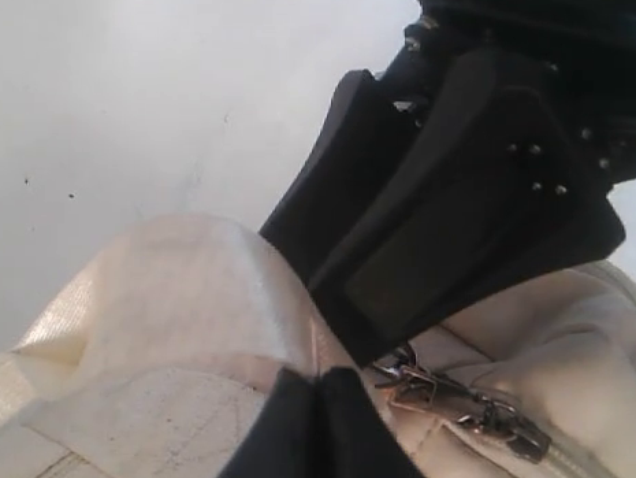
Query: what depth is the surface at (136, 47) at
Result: 44.7 centimeters.
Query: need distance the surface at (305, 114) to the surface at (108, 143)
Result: 14.0 centimeters.
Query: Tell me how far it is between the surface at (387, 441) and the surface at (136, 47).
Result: 41.0 centimeters.
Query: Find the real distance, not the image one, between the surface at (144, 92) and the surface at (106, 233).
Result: 10.9 centimeters.
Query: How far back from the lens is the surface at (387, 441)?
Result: 9.0 centimeters.
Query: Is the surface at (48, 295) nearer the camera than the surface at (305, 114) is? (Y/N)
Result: Y.
